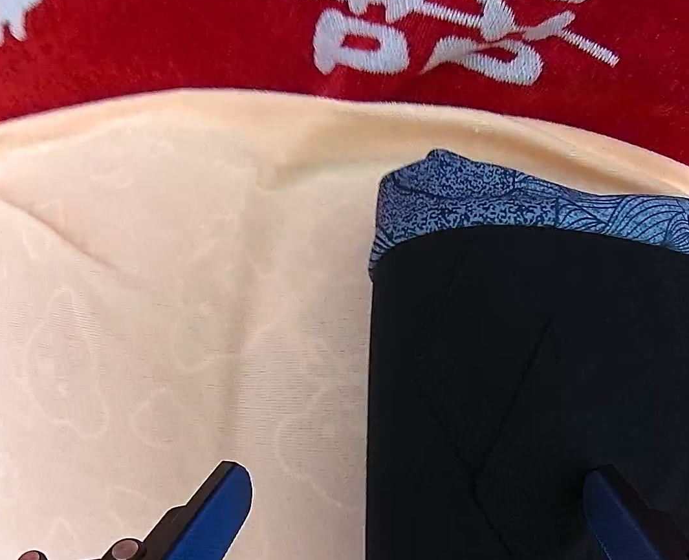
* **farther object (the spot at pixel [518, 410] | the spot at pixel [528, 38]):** spot at pixel [528, 38]
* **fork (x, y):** not in the image
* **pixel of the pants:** [573, 427]
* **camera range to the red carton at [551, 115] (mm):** not in this picture
